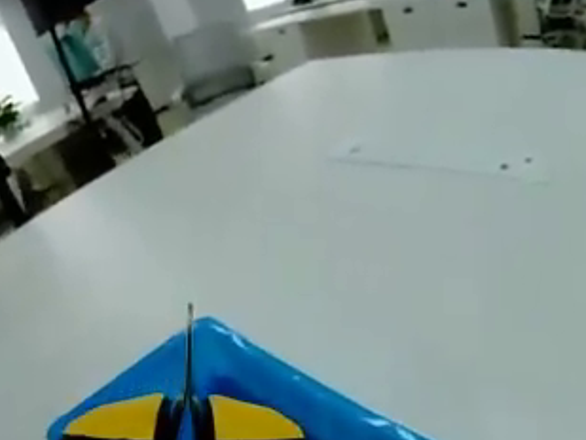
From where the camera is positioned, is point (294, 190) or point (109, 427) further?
point (294, 190)

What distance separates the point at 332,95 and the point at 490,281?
57.5 cm

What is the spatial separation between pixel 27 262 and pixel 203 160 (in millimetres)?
322

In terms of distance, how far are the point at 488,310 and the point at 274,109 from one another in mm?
632

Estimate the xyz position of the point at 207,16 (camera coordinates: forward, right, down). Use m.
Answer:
(3.578, -0.758, -2.044)

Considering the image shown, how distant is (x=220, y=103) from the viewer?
243.0 centimetres

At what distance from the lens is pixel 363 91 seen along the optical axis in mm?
732

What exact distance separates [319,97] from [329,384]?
640mm

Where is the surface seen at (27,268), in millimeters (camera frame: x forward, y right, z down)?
(456, -356, 72)

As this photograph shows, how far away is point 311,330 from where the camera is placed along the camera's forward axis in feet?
0.911

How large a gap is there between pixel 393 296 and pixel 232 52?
243.0 centimetres

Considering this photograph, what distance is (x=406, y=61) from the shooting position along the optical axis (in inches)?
33.63

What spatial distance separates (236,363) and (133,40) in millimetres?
4700

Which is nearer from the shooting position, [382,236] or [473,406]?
[473,406]

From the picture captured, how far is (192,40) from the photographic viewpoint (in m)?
2.273

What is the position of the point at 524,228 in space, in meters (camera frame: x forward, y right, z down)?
(0.304, 0.203, 0.009)

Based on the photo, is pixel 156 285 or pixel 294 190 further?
pixel 294 190

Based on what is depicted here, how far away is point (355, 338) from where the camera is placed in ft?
0.861

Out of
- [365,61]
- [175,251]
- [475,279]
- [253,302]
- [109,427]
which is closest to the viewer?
[109,427]

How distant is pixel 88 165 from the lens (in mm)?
2480

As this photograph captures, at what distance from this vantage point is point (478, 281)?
274mm

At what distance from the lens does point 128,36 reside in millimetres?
3964

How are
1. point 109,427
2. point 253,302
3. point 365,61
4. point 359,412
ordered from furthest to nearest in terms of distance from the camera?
1. point 365,61
2. point 253,302
3. point 359,412
4. point 109,427
